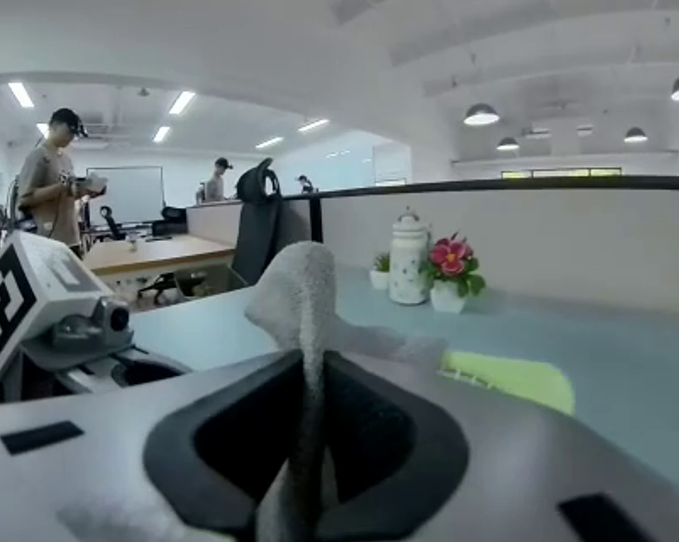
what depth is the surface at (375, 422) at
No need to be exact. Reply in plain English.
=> The surface at (375, 422) has a depth from the camera of 0.08 metres.
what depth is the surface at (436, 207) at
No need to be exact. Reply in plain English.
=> The surface at (436, 207) has a depth from the camera of 0.61 metres.
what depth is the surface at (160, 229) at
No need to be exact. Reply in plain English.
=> The surface at (160, 229) has a depth from the camera of 1.96 metres.
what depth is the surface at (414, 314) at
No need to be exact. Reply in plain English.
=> The surface at (414, 314) has a depth from the camera of 0.48 metres.
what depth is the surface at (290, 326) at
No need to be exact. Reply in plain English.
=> The surface at (290, 326) has a depth from the camera of 0.12 metres.
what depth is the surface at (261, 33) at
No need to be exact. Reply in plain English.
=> The surface at (261, 33) has a depth from the camera of 1.92 metres.
